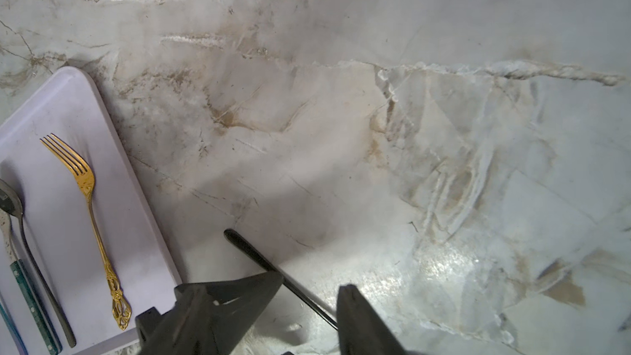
[INFO] forward fingertip travel left to the gold fork: 21.1 cm
[INFO] gap fingertips the teal handle at column 30, row 295: 39.8 cm
[INFO] the gold fork L/R of the jaws: left
